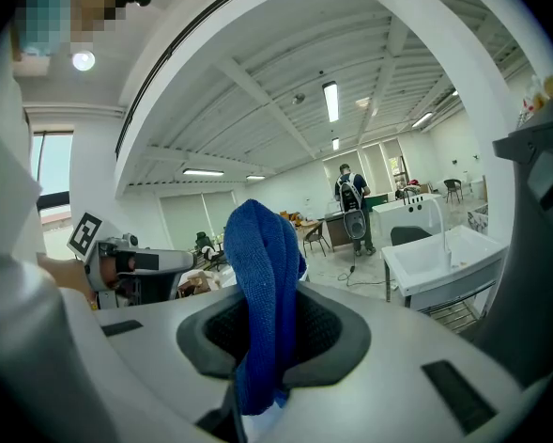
Question: So how far is the spot at pixel (192,162) from the spot at pixel (348,95)?
[A] 2.1 metres
[B] 3.7 metres
[C] 6.5 metres
Answer: B

Question: Camera distance of the spot at pixel (290,142)?
[A] 5.3 metres
[B] 3.6 metres
Answer: B

Question: Compare the spot at pixel (188,125) with the spot at pixel (275,142): which one is closer to the camera?
[A] the spot at pixel (188,125)
[B] the spot at pixel (275,142)
Answer: A

Question: Distance from the spot at pixel (300,95) to the spot at pixel (188,125)?
[A] 0.9 metres
[B] 1.8 metres
Answer: B

Question: How far from the camera would you say the spot at pixel (329,196) is?
[A] 5.1 metres
[B] 7.4 metres
[C] 2.4 metres
[D] 3.5 metres
Answer: A

